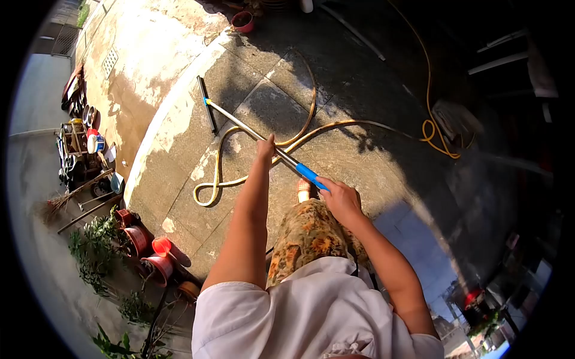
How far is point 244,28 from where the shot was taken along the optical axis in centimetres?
99.6

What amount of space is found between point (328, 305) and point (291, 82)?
1246mm

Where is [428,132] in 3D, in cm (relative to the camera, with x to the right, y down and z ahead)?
(108.8, -29.2, 110.3)

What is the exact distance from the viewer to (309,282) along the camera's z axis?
28.1 centimetres

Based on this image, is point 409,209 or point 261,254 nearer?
point 261,254

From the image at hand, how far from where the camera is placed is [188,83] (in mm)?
1257

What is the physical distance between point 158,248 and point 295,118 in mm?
1786

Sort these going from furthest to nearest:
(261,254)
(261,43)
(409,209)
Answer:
(409,209) > (261,43) > (261,254)

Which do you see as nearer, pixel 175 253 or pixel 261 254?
pixel 261 254

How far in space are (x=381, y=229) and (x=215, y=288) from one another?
1.474 meters

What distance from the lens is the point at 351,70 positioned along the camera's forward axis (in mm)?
1097

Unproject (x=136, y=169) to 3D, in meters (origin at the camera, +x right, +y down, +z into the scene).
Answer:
(-1.622, -0.003, 1.478)

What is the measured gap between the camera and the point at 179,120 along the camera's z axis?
1314mm

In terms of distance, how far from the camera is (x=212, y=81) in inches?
48.22

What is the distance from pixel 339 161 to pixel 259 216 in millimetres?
965

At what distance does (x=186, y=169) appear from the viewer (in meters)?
1.391

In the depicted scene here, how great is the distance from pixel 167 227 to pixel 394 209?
210.0 centimetres

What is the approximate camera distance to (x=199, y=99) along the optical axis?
1.268 m

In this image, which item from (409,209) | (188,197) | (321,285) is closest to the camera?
(321,285)

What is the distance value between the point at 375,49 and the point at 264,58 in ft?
2.720

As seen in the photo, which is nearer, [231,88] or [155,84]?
[231,88]

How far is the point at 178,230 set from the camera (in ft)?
4.965

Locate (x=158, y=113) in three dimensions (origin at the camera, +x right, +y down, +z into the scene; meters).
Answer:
(-1.218, -0.530, 1.363)
